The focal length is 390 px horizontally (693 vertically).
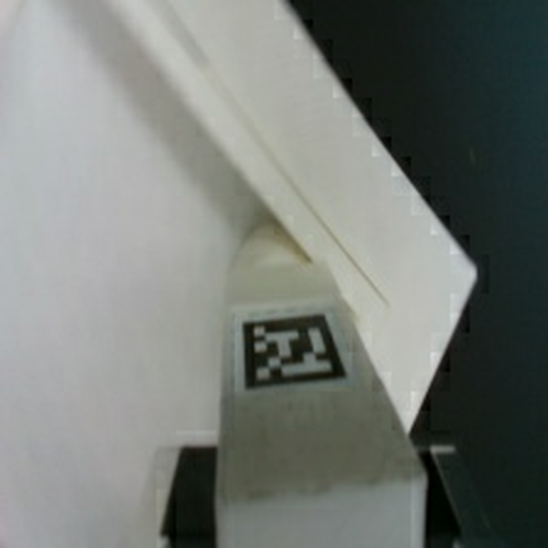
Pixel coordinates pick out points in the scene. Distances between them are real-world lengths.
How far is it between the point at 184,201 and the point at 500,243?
12.0cm

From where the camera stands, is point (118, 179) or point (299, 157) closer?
point (299, 157)

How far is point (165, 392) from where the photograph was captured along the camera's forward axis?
0.147 metres

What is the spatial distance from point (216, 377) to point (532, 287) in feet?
0.411

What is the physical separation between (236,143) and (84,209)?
0.062 metres

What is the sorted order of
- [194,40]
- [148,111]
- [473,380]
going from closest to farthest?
[194,40] < [148,111] < [473,380]

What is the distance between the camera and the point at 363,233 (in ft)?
0.381

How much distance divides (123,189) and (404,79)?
102 mm

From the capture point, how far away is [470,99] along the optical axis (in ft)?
0.463

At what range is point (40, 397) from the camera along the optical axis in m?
0.144

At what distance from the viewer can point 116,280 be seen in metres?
0.139

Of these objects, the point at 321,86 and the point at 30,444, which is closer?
the point at 321,86

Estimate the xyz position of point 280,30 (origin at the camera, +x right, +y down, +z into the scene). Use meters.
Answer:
(0.001, -0.037, 0.106)

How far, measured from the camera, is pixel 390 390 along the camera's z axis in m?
0.124

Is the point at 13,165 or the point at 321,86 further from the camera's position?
the point at 13,165

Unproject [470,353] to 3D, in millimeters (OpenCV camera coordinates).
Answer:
(77, 19, 155)

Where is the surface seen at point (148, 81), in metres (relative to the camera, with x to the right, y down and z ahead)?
(-0.044, -0.036, 0.130)

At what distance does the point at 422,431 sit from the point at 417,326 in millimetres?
49

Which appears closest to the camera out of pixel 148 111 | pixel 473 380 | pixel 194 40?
pixel 194 40

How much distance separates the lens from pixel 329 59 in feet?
0.446

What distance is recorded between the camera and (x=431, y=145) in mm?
142

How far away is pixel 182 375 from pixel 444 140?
0.109 metres

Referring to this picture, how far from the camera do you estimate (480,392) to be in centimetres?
15.8
